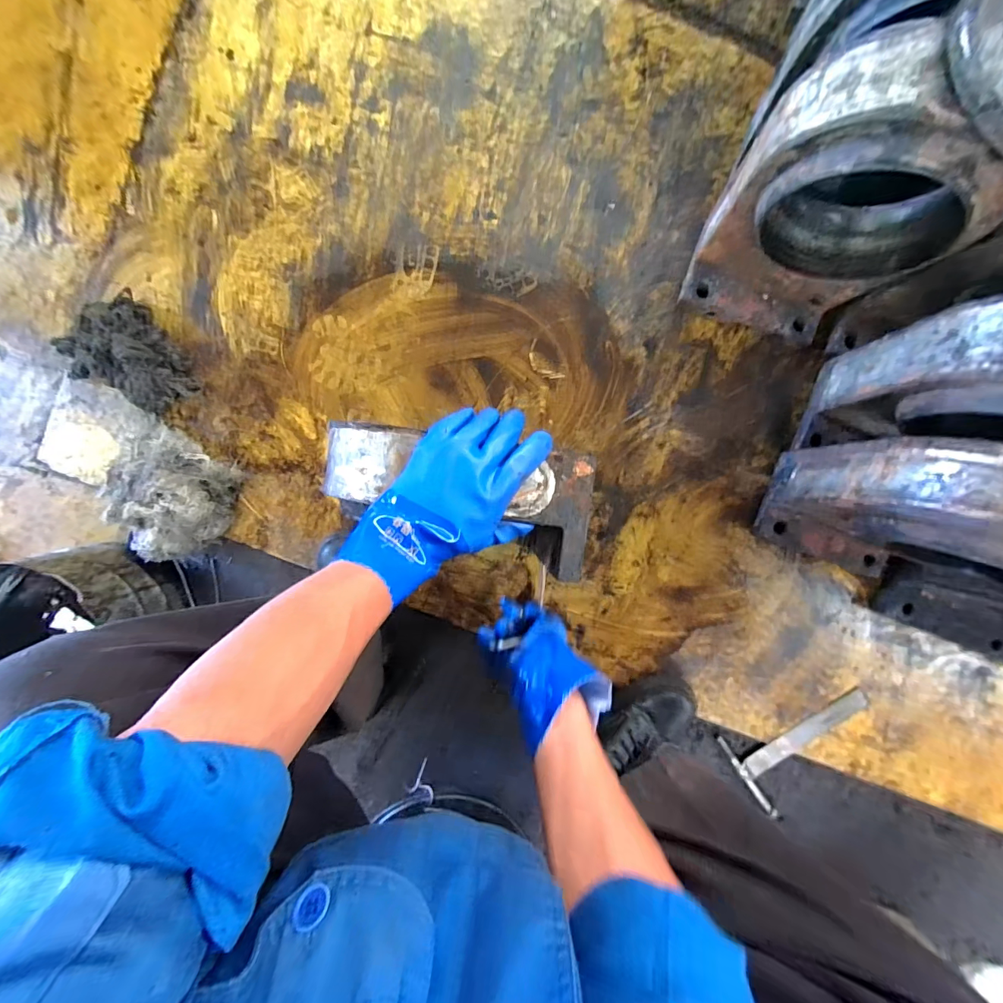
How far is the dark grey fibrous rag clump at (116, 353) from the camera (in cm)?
63.7
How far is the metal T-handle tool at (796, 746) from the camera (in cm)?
69.3
